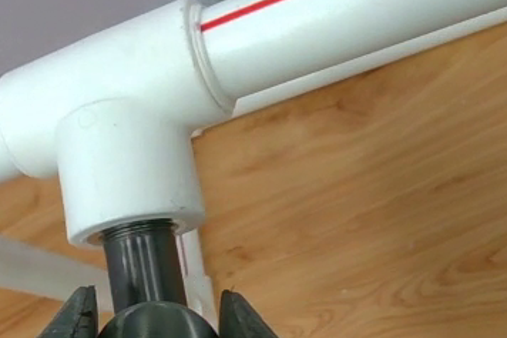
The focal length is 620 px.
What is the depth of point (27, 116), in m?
0.168
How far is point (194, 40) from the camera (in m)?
0.152
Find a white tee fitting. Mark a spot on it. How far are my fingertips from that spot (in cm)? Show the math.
Where the fingertips would meet: at (164, 299), depth ≈ 14.9 cm
White tee fitting: at (103, 107), depth ≈ 15.8 cm
Forward = object depth - fingertip depth = 15.8 - 14.9 = 0.9 cm
Right of the fingertips ≈ -1.6 cm
Down from the fingertips ≈ -4.8 cm
Distance = √(forward² + right² + down²) = √(0.9² + (-1.6)² + (-4.8)²) = 5.1 cm
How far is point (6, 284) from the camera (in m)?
0.311
